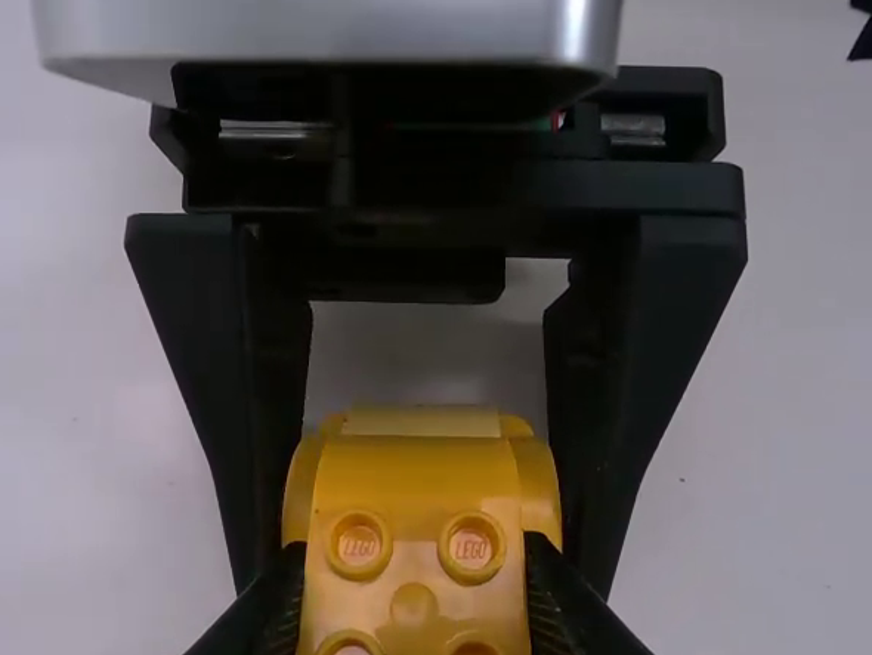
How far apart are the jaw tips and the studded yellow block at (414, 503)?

1.5 cm.

